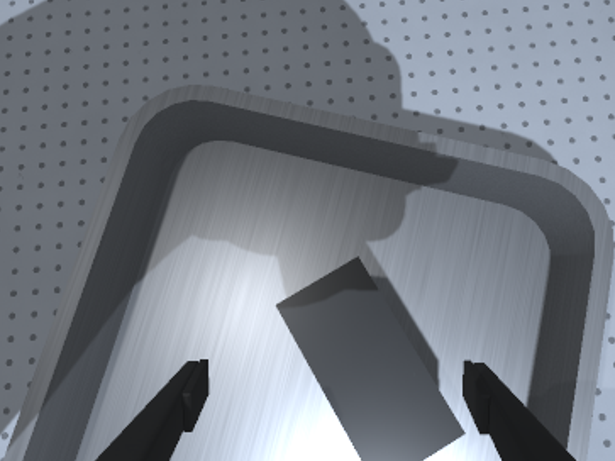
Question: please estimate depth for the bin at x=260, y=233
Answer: Its depth is about 31.2 cm.

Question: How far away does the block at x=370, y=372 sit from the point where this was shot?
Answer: Approximately 23.4 cm.

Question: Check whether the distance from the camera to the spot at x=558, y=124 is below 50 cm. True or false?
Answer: true

